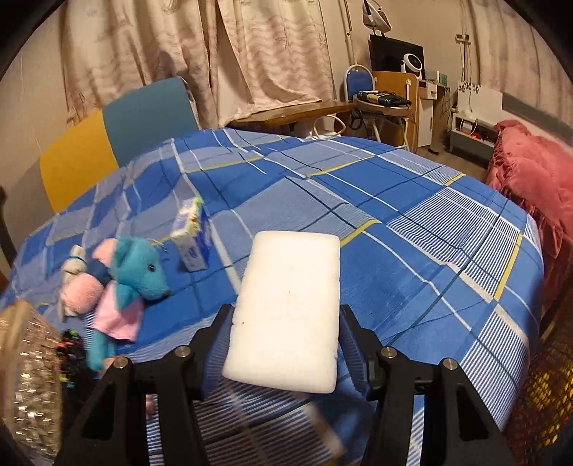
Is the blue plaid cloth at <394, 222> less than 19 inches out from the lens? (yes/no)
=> yes
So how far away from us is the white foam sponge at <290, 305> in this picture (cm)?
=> 11.3 centimeters
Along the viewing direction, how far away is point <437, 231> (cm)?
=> 21.1 centimeters
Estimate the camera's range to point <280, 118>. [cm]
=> 73.5 centimeters
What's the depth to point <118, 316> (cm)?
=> 15.7 centimeters
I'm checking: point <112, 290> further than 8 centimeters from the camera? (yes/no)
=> yes
